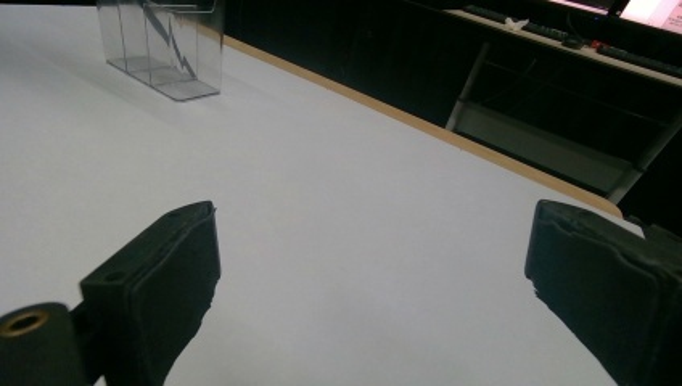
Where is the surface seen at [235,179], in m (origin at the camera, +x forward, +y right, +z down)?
(0.274, -0.082, -0.011)

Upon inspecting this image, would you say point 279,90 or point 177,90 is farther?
point 279,90

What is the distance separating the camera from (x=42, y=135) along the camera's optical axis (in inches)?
10.21

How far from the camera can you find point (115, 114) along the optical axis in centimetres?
30.8

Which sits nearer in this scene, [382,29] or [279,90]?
[279,90]

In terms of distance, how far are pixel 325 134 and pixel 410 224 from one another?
0.148 metres

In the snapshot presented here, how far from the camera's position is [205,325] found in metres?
0.170

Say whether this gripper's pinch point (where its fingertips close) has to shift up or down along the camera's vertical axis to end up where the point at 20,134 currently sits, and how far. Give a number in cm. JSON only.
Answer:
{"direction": "up", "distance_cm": 5.0}

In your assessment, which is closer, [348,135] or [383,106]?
[348,135]

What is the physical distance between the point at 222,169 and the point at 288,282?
0.121m

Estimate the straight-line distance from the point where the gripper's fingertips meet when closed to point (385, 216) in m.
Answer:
0.169

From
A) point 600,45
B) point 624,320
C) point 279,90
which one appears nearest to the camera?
point 624,320

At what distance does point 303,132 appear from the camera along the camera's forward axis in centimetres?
36.6

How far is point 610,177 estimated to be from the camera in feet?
4.883

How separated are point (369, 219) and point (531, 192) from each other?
21.1cm

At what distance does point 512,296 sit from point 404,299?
0.081 meters

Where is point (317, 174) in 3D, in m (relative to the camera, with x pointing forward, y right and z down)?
(0.306, -0.020, -0.016)

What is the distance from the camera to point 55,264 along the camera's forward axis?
0.584 ft

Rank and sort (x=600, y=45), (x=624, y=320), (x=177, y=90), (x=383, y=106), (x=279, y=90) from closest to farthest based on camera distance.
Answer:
1. (x=624, y=320)
2. (x=177, y=90)
3. (x=279, y=90)
4. (x=383, y=106)
5. (x=600, y=45)

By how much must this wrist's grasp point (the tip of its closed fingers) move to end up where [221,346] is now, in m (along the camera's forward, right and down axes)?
(0.052, -0.065, 0.066)

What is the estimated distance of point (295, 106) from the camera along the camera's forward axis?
0.417 m

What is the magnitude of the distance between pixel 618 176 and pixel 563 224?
5.890 ft

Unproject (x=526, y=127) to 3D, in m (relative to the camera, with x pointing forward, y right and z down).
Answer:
(1.577, 0.844, -0.294)

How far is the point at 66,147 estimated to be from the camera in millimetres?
256

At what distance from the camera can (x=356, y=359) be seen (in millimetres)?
175

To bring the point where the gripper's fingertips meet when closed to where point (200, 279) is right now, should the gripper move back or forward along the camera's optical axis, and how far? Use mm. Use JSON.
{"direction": "back", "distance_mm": 32}

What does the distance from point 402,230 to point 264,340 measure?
13.7cm
